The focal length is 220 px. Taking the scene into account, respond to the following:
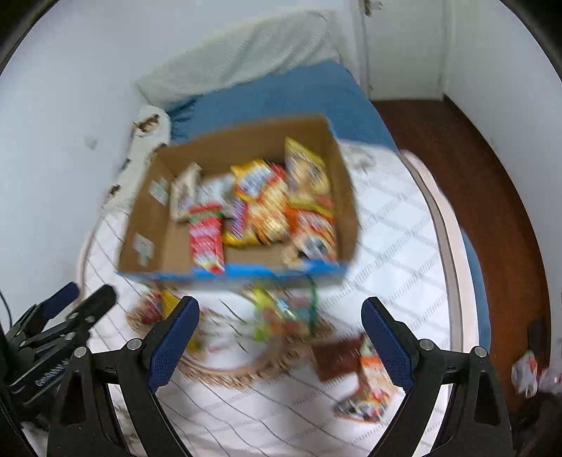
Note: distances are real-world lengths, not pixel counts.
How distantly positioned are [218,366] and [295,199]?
0.318m

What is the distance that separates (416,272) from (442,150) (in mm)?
1507

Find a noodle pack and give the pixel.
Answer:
(262,203)

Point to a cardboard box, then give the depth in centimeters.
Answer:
[154, 218], 37.3 centimeters

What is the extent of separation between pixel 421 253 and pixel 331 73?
4.520ft

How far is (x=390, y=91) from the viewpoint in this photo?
138.1 cm

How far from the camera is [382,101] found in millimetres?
1461

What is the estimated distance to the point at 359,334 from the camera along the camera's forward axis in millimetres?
281

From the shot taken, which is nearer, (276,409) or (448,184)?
(276,409)

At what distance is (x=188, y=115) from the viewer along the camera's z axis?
1.282 meters

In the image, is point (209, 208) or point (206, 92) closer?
point (209, 208)

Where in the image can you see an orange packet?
[369, 387]

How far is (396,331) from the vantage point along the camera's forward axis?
7.6 cm

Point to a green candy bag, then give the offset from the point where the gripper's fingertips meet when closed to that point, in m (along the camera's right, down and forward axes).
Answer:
(281, 312), offset (0.005, 0.076, 0.184)

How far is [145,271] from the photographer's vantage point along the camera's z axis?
33.6cm

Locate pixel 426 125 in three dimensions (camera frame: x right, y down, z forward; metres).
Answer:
(1.202, -0.907, 1.270)

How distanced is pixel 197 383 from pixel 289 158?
0.456 meters

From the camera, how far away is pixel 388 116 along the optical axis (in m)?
1.382

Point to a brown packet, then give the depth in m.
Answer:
(337,358), 0.276 m

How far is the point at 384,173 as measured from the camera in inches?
14.55

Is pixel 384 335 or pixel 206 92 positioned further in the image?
pixel 206 92

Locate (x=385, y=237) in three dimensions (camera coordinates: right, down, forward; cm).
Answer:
(17.2, 0.0, 31.6)
